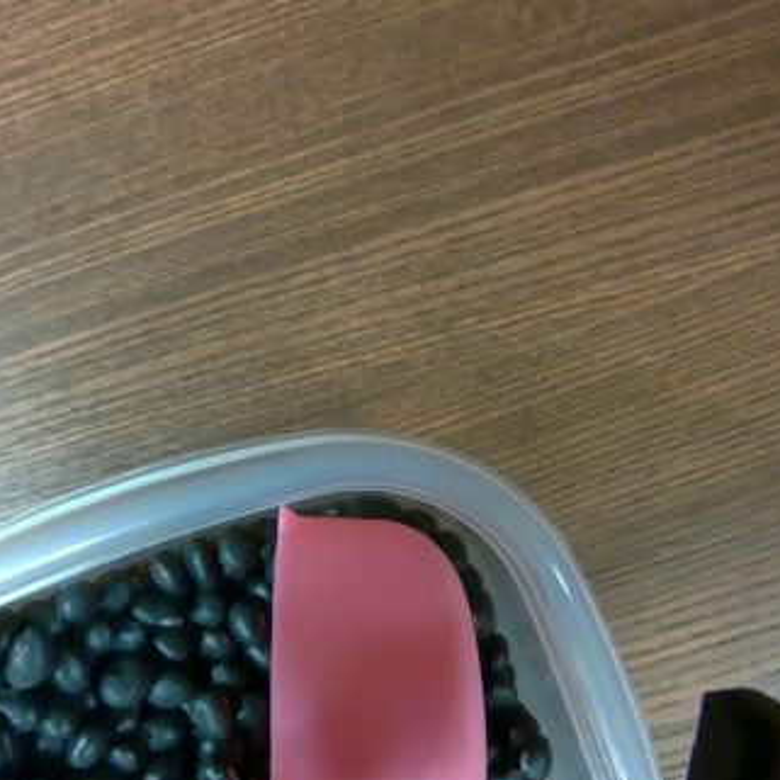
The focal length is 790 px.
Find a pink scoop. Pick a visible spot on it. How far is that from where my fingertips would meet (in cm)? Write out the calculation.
Where the fingertips would meet: pixel (333, 724), depth ≈ 9.5 cm
Pink scoop: pixel (377, 681), depth ≈ 13.1 cm
Ahead = object depth - fingertip depth = 13.1 - 9.5 = 3.6 cm
Right of the fingertips ≈ 0.7 cm
Down from the fingertips ≈ 0.6 cm
Distance = √(ahead² + right² + down²) = √(3.6² + 0.7² + 0.6²) = 3.7 cm
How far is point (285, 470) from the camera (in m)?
0.135
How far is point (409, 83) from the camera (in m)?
0.206
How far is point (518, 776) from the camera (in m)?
0.162
